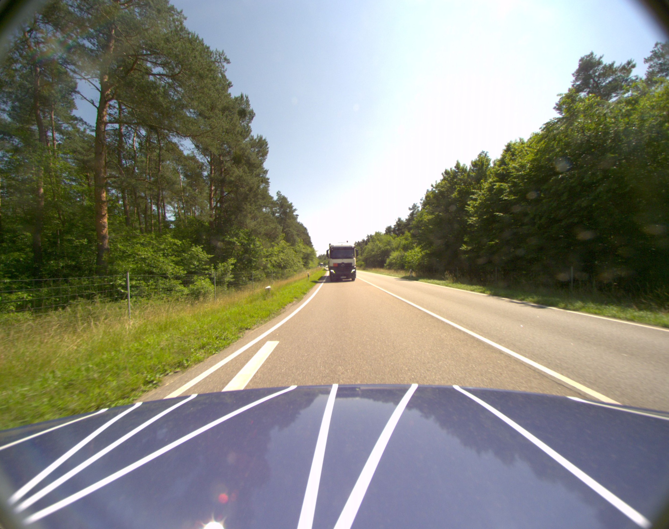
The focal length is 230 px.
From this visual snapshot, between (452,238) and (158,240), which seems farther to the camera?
(452,238)

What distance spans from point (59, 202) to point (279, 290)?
644 inches

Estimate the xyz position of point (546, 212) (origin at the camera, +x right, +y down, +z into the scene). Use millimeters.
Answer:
(10753, -2772, 12019)

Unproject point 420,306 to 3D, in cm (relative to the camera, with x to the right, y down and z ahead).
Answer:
(313, 148, 870)

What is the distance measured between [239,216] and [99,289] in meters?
11.2

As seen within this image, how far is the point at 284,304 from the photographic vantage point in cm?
962

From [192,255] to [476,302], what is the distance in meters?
18.3

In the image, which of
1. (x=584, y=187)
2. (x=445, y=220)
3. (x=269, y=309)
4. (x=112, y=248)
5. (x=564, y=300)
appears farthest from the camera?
(x=445, y=220)

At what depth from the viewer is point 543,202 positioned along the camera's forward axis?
41.0ft

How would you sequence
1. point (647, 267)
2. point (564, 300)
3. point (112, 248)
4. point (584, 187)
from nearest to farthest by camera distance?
point (564, 300) → point (647, 267) → point (584, 187) → point (112, 248)

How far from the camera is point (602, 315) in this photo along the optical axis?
6448mm

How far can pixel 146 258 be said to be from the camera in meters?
13.7

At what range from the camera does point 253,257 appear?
22.6 m

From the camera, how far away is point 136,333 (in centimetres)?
527

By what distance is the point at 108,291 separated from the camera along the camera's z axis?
1205cm

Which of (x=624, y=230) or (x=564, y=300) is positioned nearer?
(x=564, y=300)

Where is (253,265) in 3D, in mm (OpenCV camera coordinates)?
(-7750, -103, 22208)

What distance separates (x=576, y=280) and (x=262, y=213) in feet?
92.8

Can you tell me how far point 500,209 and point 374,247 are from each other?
50810mm

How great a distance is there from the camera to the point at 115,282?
40.2ft

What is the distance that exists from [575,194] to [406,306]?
1016 cm

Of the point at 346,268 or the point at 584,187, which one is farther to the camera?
the point at 346,268

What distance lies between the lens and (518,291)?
11.9 m
